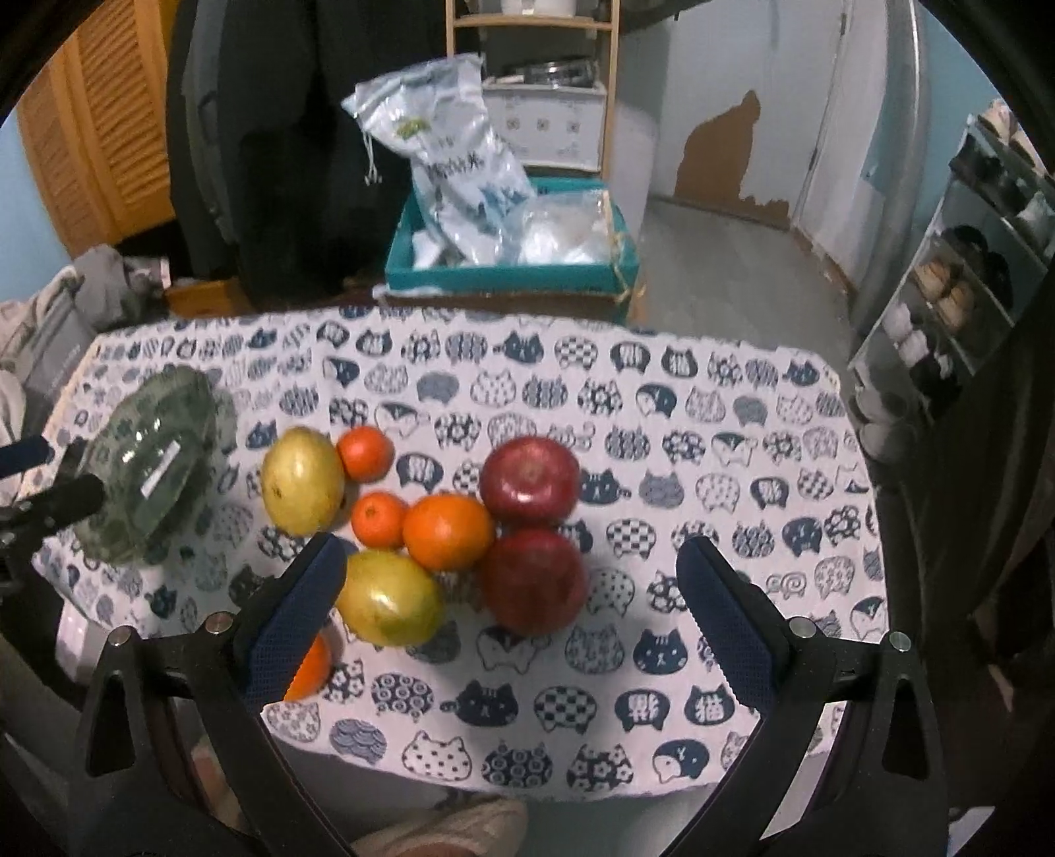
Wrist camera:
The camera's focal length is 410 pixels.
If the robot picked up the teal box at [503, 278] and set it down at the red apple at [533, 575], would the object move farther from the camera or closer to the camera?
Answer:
closer
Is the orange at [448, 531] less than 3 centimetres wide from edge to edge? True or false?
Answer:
false
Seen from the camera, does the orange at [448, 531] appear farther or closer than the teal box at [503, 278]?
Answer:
closer
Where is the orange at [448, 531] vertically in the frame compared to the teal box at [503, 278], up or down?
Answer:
down
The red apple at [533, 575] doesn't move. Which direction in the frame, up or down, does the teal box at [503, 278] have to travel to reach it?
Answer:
down
